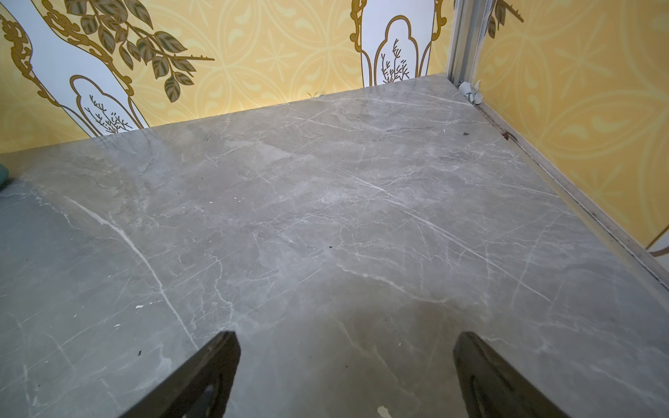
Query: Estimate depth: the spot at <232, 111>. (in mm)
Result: 464
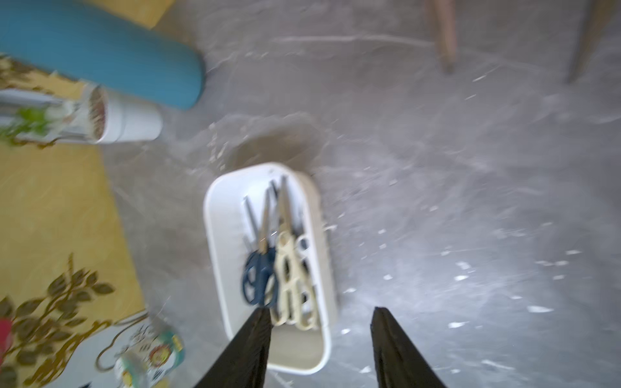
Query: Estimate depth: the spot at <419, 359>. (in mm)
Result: 67
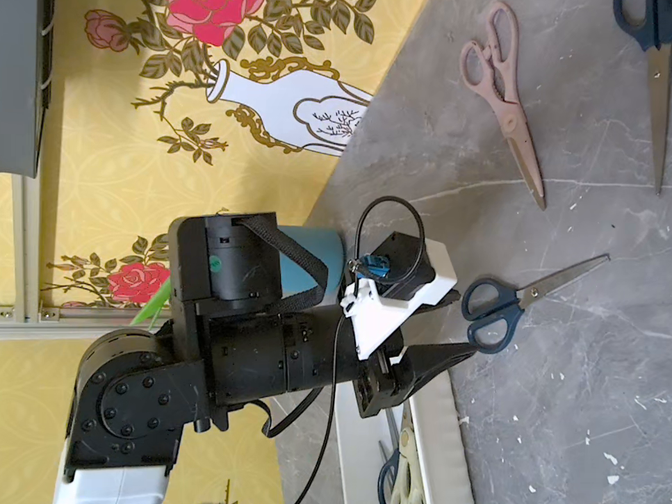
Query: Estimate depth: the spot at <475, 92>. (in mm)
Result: 483
